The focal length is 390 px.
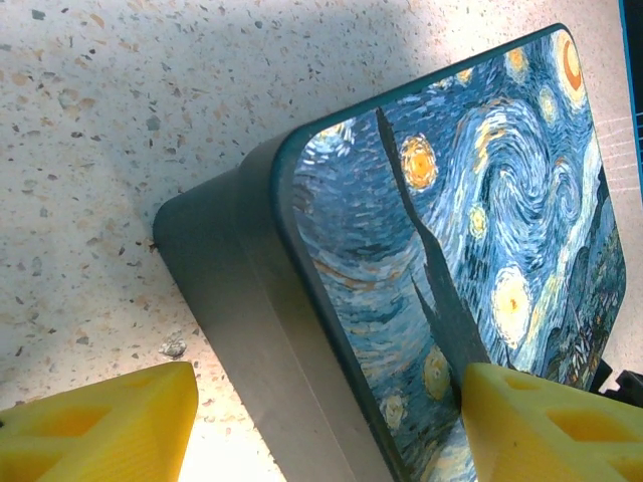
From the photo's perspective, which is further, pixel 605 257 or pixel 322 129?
pixel 605 257

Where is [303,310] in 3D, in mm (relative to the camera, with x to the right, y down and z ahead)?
(-3, 13, 70)

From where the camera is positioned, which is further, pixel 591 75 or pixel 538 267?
pixel 591 75

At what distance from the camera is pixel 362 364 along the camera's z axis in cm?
7.2

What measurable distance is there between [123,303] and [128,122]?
55 millimetres

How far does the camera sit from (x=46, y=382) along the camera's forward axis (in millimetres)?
102

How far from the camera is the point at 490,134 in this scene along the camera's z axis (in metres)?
0.108

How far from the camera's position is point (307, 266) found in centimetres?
6.6

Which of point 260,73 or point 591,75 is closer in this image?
point 260,73

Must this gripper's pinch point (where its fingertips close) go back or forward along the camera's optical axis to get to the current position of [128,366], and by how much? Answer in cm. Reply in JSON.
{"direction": "forward", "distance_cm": 2.1}

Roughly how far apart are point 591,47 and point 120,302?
1.771 feet

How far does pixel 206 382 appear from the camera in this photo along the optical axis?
0.129m

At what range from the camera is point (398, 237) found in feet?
0.265

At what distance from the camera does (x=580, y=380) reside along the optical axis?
0.141 meters

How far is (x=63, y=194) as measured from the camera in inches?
4.24

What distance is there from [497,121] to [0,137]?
0.134m

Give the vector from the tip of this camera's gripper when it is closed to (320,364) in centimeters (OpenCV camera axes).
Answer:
(-0.1, -1.0, -1.8)

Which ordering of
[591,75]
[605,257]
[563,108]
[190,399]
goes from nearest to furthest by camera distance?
1. [190,399]
2. [563,108]
3. [605,257]
4. [591,75]

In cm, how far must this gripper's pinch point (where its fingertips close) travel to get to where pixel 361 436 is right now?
1.8

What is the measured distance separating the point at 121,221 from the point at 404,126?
0.086 meters

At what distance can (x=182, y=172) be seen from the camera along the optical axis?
0.129m

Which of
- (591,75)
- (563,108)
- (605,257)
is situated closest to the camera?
(563,108)

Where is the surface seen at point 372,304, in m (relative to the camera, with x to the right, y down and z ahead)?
(0.010, 0.012, 0.075)

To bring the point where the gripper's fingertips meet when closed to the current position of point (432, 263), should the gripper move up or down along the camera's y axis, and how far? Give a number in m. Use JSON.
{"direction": "up", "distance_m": 0.029}

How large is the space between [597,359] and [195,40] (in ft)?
0.638

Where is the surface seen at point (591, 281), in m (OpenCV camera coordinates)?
(0.109, 0.017, 0.156)

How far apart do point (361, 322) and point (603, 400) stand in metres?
0.046
